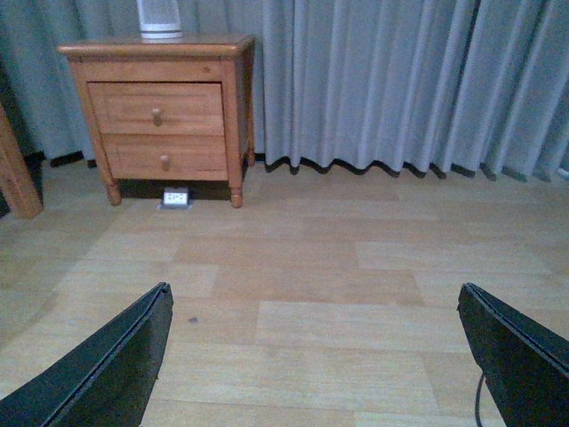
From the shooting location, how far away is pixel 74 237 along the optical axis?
1.069m

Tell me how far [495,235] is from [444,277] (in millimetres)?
294

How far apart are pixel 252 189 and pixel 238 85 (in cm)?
41.5

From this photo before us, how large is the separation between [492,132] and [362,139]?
1.608ft

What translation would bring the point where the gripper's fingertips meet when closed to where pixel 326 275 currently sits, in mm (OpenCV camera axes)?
(101, 127, 822)

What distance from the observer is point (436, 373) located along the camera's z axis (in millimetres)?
675

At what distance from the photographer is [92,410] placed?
0.219 ft

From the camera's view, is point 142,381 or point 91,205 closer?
point 142,381

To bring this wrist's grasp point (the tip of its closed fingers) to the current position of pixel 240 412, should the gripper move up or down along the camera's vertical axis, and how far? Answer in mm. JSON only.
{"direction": "down", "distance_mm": 314}

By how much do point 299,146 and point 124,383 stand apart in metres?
1.301

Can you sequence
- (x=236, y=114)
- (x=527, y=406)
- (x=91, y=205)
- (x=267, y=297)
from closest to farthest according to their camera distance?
(x=527, y=406)
(x=267, y=297)
(x=236, y=114)
(x=91, y=205)

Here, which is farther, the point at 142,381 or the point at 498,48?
the point at 498,48

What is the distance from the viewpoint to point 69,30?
3.844 feet

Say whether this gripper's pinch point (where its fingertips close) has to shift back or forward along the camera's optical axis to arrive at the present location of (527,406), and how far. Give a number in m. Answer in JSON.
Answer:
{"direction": "back", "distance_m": 0.023}

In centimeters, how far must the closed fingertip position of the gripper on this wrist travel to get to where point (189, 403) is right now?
62.9

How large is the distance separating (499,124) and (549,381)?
1462 millimetres

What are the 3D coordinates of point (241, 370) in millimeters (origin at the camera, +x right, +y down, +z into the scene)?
(-84, 294, 680)

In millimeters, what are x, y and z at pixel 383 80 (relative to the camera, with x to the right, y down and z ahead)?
(336, -466, 1197)

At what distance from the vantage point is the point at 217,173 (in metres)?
1.089

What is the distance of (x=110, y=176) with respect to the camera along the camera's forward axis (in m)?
1.102

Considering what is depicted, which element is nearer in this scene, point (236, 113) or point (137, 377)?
point (137, 377)

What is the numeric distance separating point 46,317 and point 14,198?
1.762ft

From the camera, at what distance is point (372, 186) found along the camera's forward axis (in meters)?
1.343

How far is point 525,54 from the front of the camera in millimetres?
1131

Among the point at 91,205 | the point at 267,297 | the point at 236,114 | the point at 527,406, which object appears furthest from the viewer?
the point at 91,205

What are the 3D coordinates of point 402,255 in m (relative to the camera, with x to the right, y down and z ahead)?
(0.329, 0.106, 0.990)

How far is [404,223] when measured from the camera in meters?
1.128
